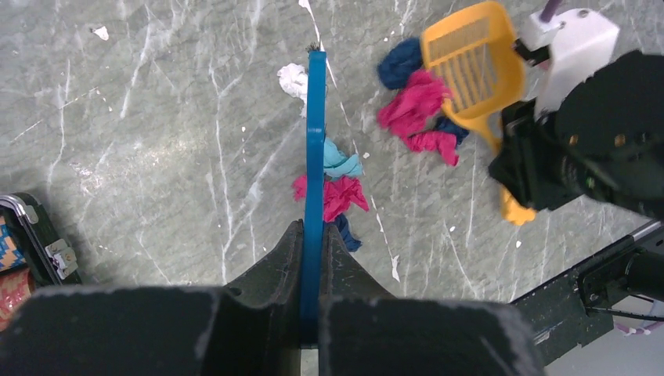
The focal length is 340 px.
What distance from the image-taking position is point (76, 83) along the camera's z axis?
277mm

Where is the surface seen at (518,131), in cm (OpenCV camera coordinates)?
(14.6, -4.5, 26.1)

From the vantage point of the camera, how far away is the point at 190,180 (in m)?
0.31

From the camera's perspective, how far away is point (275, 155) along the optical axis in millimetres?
332

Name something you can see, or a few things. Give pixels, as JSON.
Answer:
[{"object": "blue plastic brush", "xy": [315, 141]}]

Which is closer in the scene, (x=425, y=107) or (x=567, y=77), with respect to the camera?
(x=567, y=77)

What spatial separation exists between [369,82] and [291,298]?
1.030ft

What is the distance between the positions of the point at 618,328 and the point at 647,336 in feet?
0.23

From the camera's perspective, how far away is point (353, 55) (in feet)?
1.12

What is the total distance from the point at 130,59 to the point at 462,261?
408 millimetres

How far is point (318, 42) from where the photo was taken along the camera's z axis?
0.33 m

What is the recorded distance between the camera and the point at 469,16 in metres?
0.34

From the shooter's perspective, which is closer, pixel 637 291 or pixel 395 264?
pixel 395 264

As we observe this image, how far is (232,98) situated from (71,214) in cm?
17.1

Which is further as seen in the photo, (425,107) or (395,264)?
(395,264)

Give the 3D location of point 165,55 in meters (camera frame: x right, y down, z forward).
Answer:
(-0.145, -0.118, 0.293)

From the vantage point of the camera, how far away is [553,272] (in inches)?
18.16

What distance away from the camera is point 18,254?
0.24 metres
